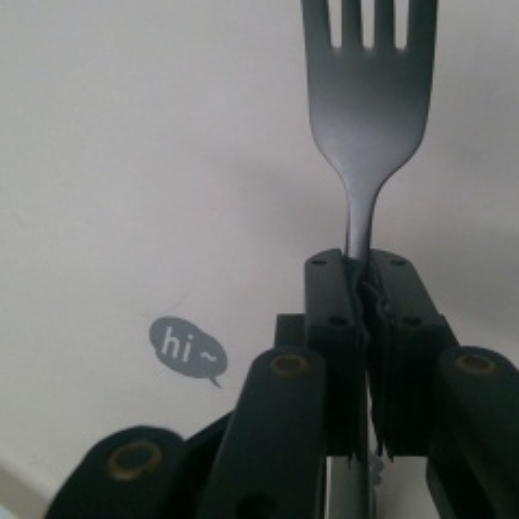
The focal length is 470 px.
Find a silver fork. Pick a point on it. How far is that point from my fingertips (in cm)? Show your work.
Where the fingertips would meet: pixel (352, 286), depth ≈ 11.2 cm
Silver fork: pixel (368, 83), depth ≈ 9.4 cm
Forward = object depth − fingertip depth = 9.4 − 11.2 = -1.8 cm
Right of the fingertips ≈ 0.2 cm
Down from the fingertips ≈ -4.2 cm
Straight-line distance = √(forward² + right² + down²) = √((-1.8)² + 0.2² + (-4.2)²) = 4.6 cm
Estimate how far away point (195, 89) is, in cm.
16.8
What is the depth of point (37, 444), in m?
0.185
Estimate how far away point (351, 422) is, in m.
0.075
